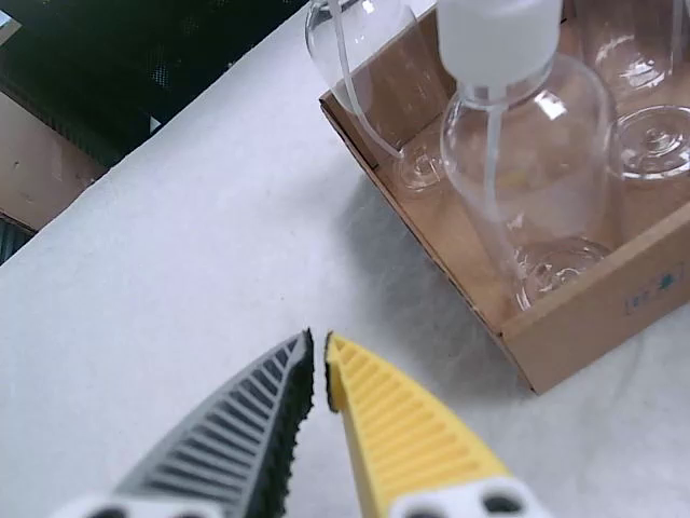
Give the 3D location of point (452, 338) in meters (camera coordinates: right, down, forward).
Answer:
(0.042, 0.030, 0.176)

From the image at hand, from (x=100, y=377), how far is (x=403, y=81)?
205mm

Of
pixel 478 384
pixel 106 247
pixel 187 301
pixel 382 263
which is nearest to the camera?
pixel 478 384

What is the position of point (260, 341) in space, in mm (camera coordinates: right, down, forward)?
(-33, 38, 215)

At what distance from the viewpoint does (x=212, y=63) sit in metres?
0.52

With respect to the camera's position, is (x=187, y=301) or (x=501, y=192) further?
(x=187, y=301)

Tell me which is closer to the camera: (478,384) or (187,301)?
(478,384)

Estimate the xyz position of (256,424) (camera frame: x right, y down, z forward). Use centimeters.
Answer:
(-1.5, 3.3, 9.6)

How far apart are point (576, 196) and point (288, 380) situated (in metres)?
0.08

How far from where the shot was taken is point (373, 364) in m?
0.12

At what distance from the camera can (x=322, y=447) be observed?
0.18 m

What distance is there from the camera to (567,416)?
149 mm

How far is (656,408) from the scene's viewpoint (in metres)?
0.14

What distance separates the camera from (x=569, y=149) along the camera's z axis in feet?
0.32

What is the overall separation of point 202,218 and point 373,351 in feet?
0.45

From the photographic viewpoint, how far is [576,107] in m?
0.09

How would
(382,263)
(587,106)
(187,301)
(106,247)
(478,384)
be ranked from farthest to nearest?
(106,247) > (187,301) > (382,263) > (478,384) > (587,106)

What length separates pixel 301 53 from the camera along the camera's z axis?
30.2 centimetres

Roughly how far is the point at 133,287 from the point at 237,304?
7.9 cm

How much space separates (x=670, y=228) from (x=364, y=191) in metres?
0.13

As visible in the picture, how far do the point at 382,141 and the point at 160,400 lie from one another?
6.04 inches

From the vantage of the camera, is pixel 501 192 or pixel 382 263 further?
pixel 382 263

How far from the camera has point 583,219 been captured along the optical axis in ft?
0.38
